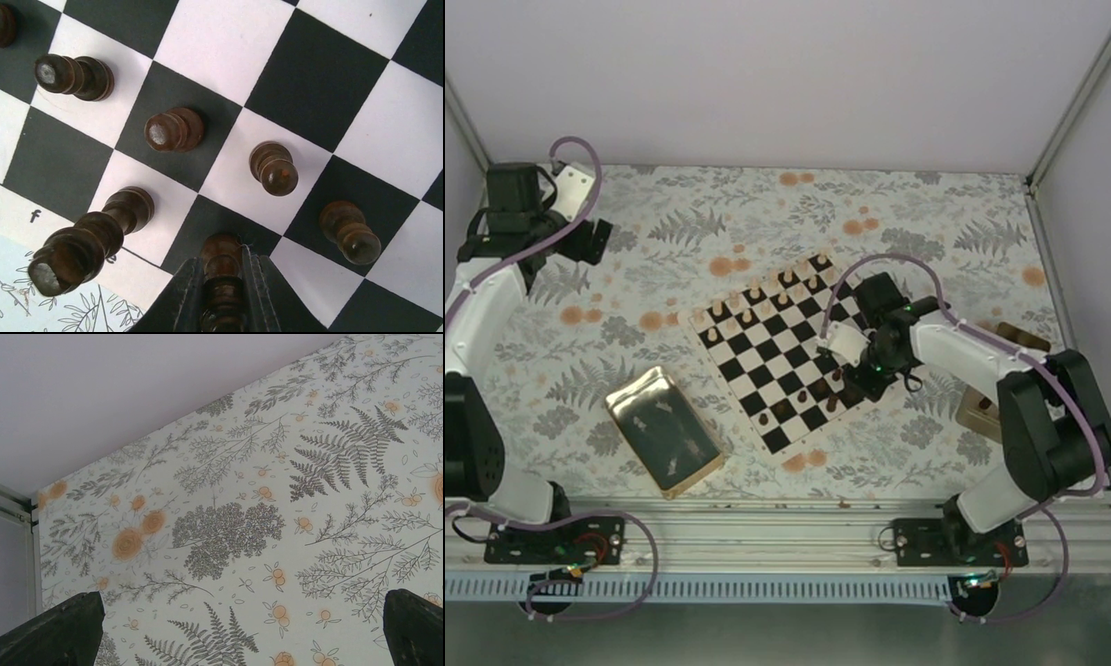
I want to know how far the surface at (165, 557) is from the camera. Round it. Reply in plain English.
Somewhere near 0.35m.

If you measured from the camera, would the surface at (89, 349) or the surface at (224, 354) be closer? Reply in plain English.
Closer: the surface at (89, 349)

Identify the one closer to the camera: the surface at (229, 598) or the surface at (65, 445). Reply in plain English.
The surface at (229, 598) is closer to the camera.

